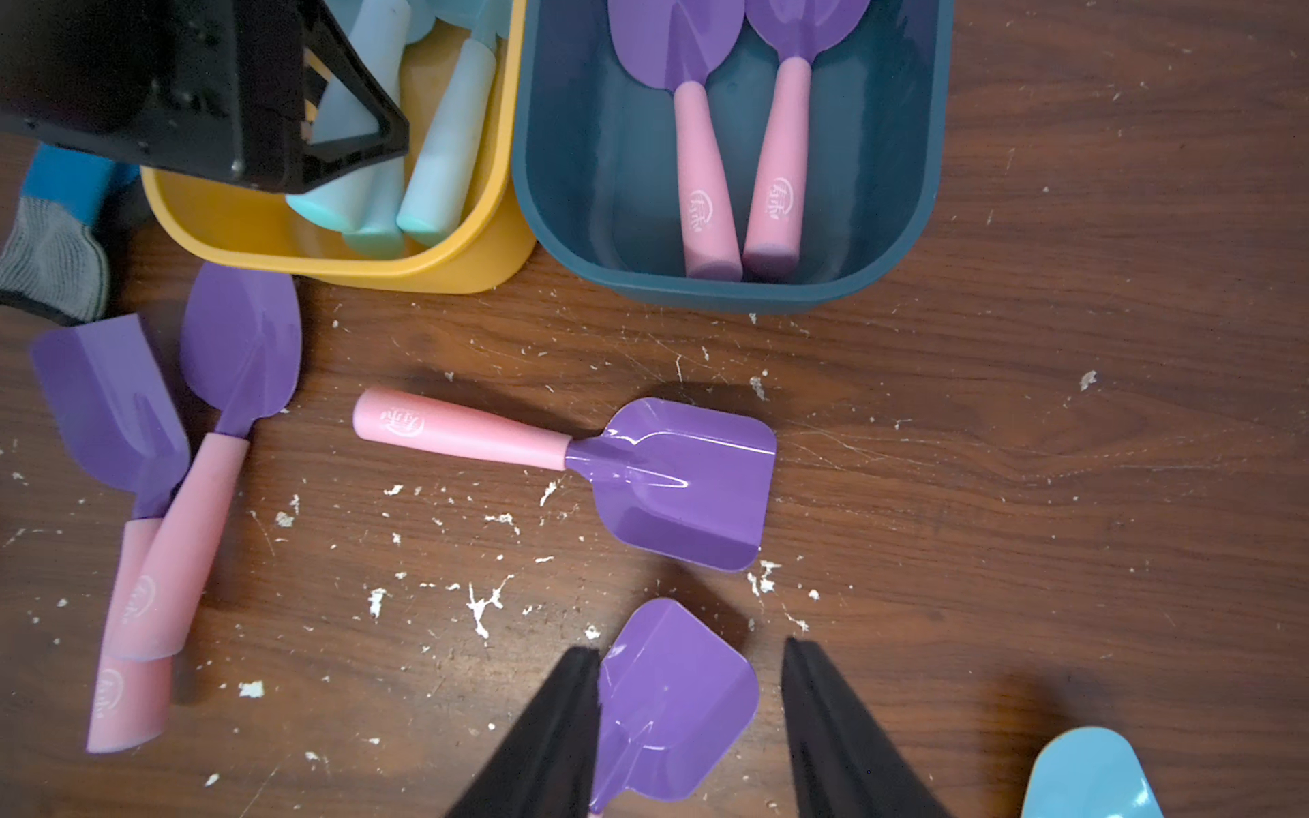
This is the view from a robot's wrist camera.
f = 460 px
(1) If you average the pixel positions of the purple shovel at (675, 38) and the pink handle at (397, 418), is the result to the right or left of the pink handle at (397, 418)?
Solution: right
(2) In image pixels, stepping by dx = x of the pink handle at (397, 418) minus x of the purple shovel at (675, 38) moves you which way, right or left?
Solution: left
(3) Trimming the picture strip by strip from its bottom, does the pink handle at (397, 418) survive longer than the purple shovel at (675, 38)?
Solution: no
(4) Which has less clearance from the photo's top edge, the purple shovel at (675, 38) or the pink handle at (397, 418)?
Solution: the purple shovel
